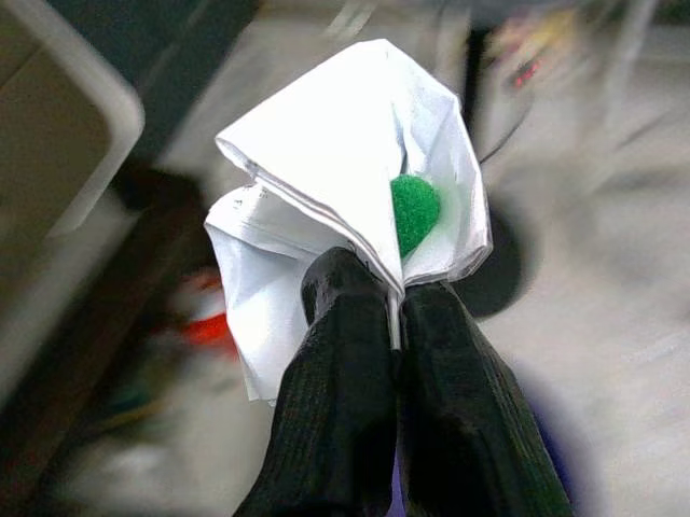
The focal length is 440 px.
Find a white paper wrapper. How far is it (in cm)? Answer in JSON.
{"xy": [321, 148], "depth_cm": 9.1}
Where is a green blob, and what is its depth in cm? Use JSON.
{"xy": [415, 198], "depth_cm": 10.2}
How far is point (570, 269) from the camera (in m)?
0.851
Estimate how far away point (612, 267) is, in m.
0.848
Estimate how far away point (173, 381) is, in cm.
86.7
